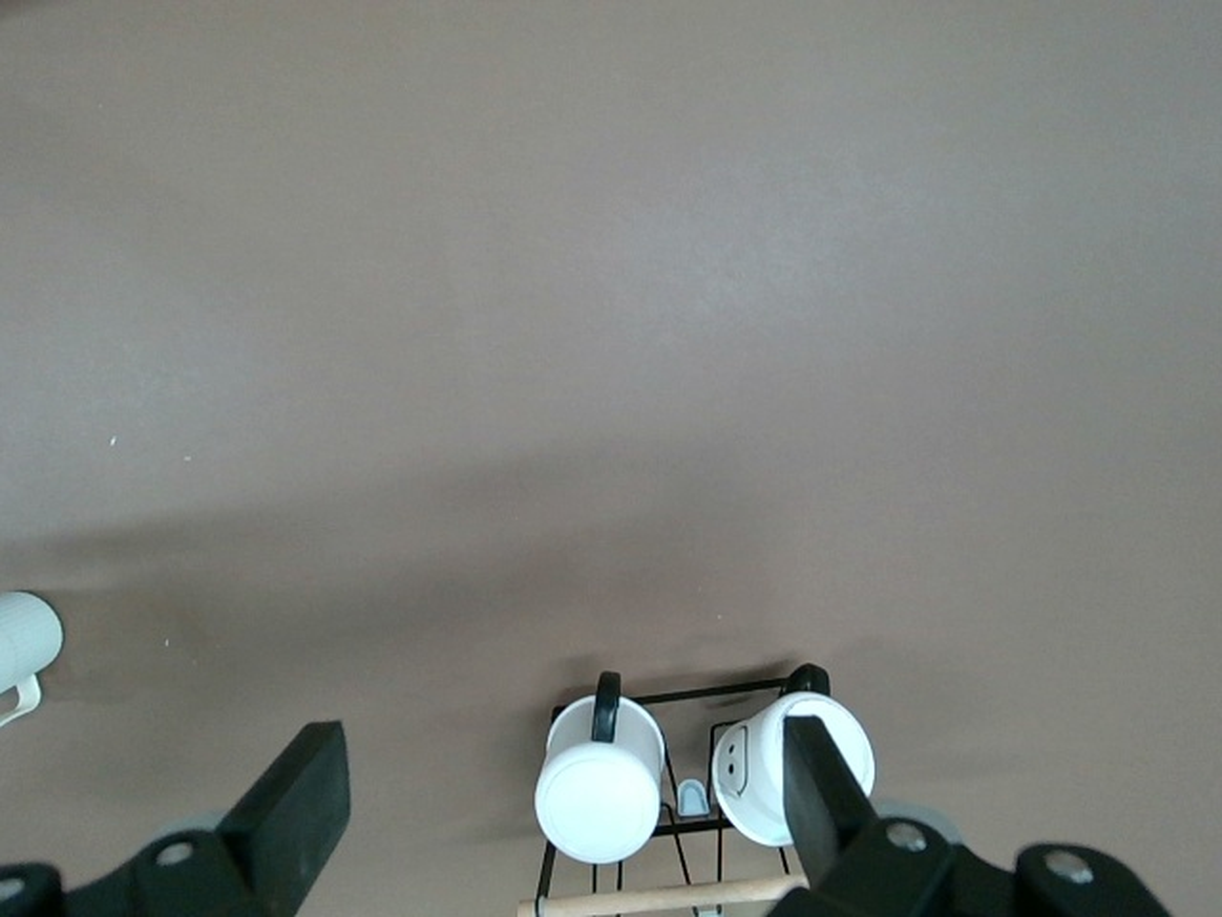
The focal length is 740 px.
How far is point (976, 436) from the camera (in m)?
0.60
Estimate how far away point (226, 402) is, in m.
0.62
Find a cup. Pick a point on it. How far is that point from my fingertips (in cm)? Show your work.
Where the fingertips would meet: at (567, 730), depth ≈ 16.4 cm
Cup: at (600, 778), depth ≈ 50.9 cm
Forward = object depth − fingertip depth = 50.9 − 16.4 = 34.5 cm
Right of the fingertips ≈ 0.0 cm
Down from the fingertips ≈ 15.9 cm
Straight-line distance = √(forward² + right² + down²) = √(34.5² + 0.0² + 15.9²) = 38.0 cm
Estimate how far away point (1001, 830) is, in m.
0.65
